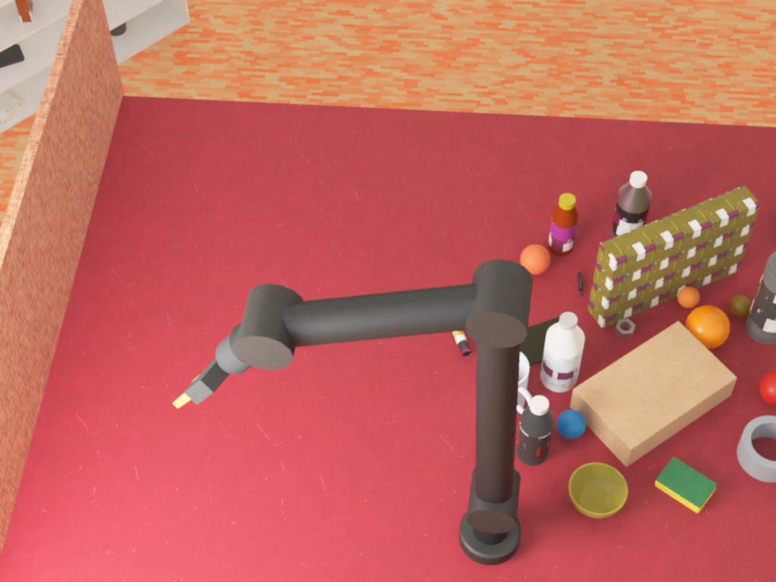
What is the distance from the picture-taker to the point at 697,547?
2263 mm

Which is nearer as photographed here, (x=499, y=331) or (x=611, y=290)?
(x=499, y=331)

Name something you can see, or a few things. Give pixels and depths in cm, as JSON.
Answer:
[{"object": "ball", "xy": [535, 259], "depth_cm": 256.1}, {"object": "bowl", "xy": [597, 489], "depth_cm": 232.4}]

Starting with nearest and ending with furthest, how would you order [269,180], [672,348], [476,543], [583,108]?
[476,543]
[672,348]
[269,180]
[583,108]

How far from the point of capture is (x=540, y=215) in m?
2.69

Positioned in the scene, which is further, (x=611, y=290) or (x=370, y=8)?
(x=370, y=8)

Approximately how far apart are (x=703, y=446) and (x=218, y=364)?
942 millimetres

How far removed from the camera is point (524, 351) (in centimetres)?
249.0

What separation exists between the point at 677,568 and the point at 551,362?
408 mm

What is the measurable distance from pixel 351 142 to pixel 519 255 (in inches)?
17.47

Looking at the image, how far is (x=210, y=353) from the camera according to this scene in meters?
2.50

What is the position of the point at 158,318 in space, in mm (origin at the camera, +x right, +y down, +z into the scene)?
(-429, 52, 2551)

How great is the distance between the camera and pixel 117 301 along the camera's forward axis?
8.451 feet

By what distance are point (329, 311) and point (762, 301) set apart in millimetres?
1001

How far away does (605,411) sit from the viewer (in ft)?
7.71

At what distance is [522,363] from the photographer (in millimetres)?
2384

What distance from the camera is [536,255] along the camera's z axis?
2.56m

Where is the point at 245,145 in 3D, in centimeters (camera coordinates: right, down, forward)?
(-29.4, -29.9, 280.8)
